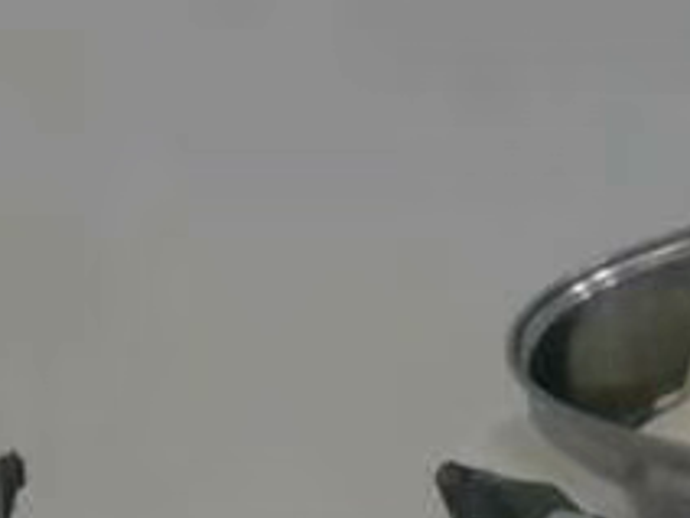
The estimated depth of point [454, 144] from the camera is 70.0 cm.
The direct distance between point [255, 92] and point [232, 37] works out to 3.7 cm.
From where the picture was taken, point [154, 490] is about 71.1 cm away.
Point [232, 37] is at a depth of 66.2 cm.
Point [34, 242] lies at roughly 66.6 cm from the camera.
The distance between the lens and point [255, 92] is 67.2 cm.
